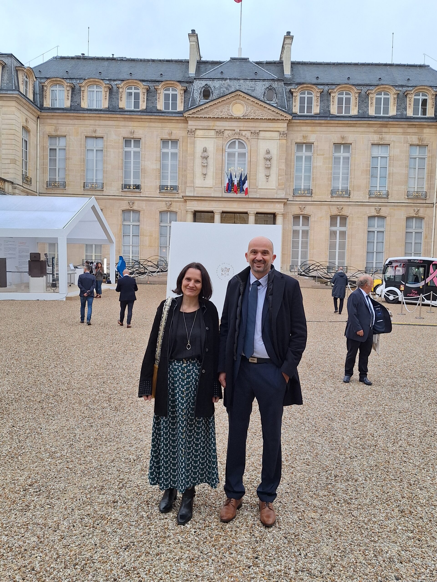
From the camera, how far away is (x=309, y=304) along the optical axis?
53.7ft

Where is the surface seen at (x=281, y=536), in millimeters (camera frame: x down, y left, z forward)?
(1403, -360, 2727)

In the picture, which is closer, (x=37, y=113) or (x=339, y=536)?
(x=339, y=536)

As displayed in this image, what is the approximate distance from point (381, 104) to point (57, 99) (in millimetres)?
18038

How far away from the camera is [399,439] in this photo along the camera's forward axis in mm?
4285

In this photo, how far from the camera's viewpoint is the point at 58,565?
243cm

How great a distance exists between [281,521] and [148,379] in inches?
46.4

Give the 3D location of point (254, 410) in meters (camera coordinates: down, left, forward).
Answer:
(1.28, -0.38, 5.09)

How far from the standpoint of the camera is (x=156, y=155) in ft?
88.6

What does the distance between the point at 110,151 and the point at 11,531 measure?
86.8ft

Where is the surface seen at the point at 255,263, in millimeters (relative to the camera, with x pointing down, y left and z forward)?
(-163, -219, 2785)

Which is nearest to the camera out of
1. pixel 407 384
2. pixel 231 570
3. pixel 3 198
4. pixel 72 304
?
pixel 231 570

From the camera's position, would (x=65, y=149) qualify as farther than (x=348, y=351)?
Yes

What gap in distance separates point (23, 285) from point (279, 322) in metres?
17.9

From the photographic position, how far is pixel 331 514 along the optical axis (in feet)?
9.77

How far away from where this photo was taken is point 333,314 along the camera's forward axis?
1385 cm

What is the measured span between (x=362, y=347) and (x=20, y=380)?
14.4 feet

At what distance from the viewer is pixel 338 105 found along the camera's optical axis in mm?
26422

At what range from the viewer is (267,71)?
1094 inches

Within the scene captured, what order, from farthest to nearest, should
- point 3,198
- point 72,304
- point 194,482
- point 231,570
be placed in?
point 3,198 → point 72,304 → point 194,482 → point 231,570

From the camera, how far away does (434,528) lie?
288 cm

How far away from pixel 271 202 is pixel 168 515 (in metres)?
24.2

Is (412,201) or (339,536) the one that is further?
(412,201)
